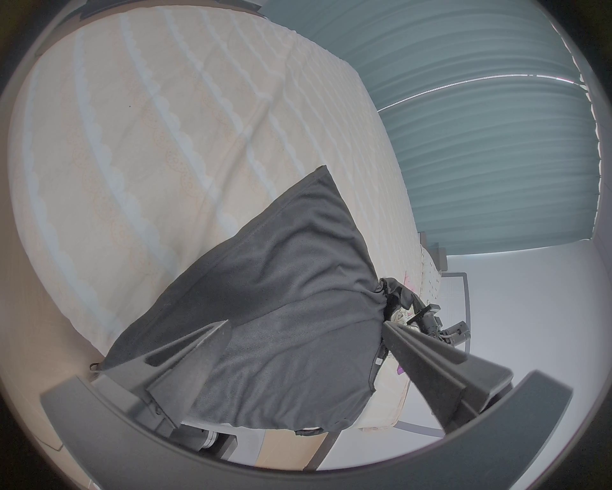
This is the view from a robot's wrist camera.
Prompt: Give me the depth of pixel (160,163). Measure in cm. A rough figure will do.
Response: Roughly 11 centimetres from the viewpoint.

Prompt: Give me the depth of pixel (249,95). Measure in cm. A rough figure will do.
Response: Roughly 18 centimetres from the viewpoint.

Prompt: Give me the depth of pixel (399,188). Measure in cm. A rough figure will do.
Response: Roughly 87 centimetres from the viewpoint.

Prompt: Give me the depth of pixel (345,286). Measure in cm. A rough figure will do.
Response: Roughly 30 centimetres from the viewpoint.

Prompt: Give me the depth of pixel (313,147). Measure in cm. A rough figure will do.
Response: Roughly 28 centimetres from the viewpoint.

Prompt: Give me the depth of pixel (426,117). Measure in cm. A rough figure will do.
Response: Roughly 92 centimetres from the viewpoint.

